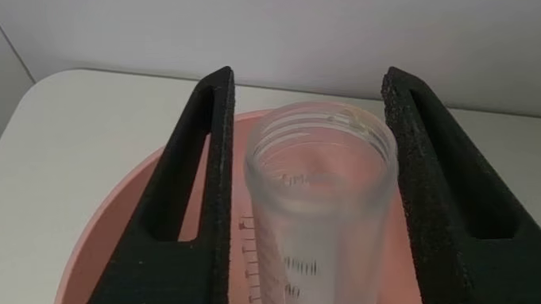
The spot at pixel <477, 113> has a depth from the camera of 28.7 cm.
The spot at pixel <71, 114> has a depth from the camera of 29.7 cm.
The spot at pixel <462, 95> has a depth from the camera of 28.1 cm.
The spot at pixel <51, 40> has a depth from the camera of 28.8 cm.
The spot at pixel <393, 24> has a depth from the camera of 24.2 cm.
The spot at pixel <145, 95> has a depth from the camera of 30.1 cm.
